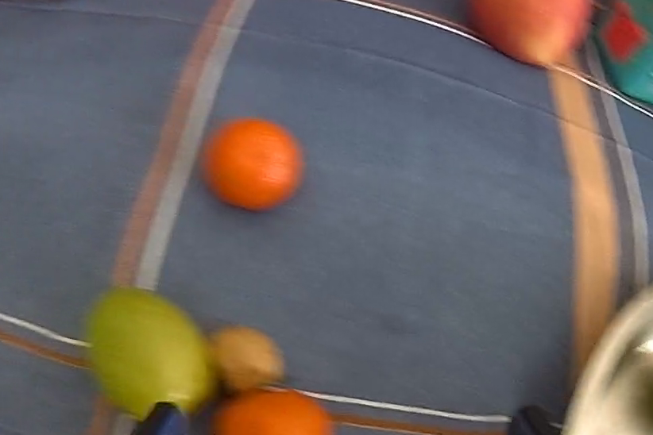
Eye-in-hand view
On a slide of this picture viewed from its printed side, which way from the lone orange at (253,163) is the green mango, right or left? Left.
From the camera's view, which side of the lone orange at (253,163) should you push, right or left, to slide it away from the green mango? Left.
